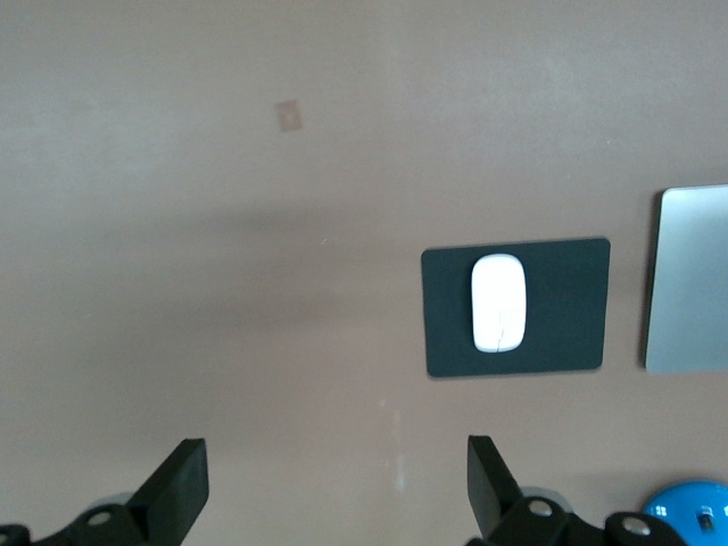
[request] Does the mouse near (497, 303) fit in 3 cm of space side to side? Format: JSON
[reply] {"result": false}
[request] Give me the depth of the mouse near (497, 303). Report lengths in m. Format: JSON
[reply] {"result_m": 0.483}
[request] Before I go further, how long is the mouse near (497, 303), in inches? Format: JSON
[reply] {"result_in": 4.5}
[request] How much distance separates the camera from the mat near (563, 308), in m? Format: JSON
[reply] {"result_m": 0.500}
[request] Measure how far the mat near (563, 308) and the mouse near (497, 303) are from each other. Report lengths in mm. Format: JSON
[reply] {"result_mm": 83}
